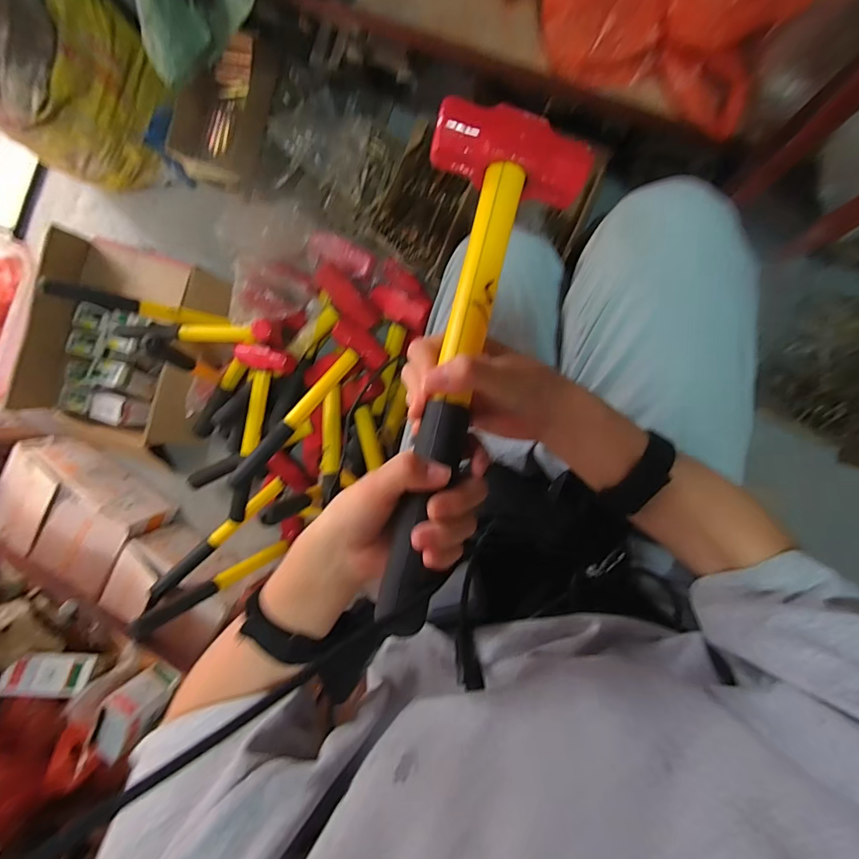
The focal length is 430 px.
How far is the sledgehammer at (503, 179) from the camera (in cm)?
27.2
